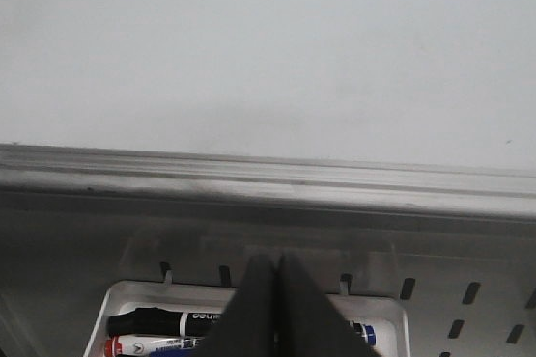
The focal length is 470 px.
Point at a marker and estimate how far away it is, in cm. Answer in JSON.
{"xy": [146, 320], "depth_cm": 30.9}
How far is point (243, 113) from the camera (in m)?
0.202
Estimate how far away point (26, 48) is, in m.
0.213
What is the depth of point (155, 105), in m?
0.205
